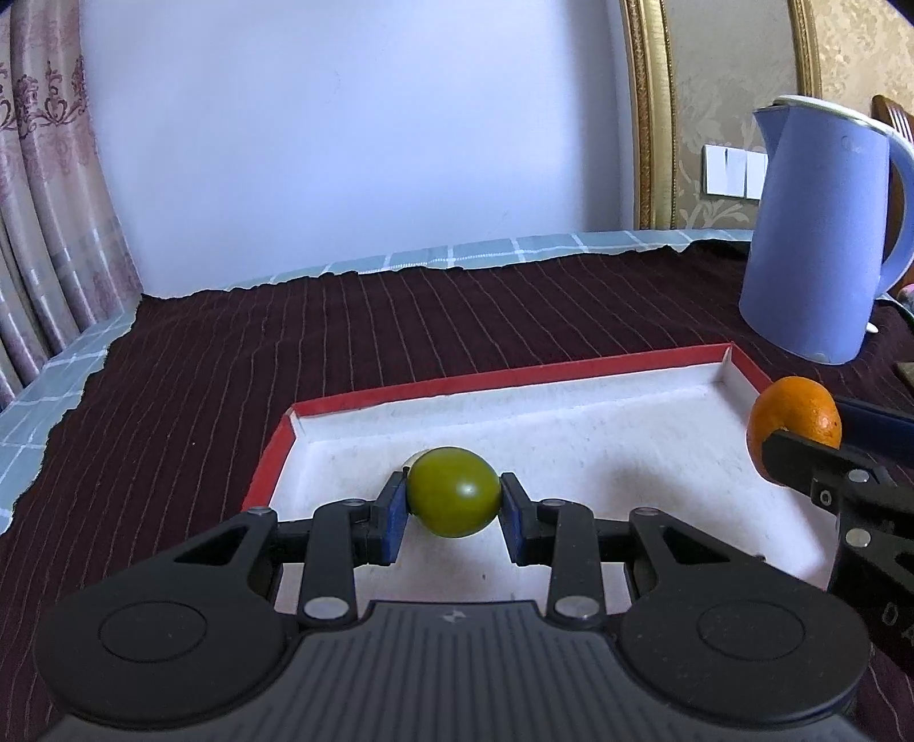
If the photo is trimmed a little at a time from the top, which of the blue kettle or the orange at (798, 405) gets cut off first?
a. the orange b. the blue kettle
b
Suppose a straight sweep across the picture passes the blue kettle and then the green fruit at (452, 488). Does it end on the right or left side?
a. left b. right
a
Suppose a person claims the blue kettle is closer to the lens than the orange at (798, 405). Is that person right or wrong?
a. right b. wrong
b
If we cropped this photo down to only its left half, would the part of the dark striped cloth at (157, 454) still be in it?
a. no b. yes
b
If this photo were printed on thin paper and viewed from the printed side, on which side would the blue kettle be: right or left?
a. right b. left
a
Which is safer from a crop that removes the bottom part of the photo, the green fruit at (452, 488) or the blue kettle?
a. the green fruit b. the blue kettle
b
